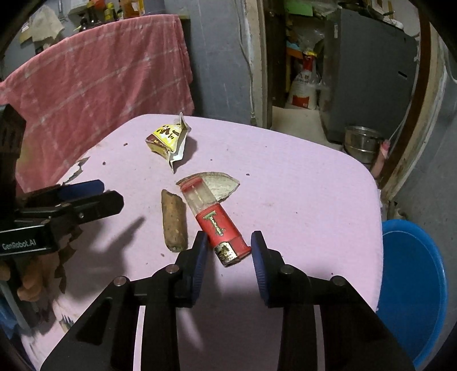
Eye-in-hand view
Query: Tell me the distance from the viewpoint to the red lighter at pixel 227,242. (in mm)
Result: 120 mm
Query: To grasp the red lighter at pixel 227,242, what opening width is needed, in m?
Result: 0.022 m
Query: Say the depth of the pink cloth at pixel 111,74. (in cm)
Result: 26.7 cm
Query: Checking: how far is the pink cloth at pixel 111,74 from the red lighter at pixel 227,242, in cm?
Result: 42.4 cm
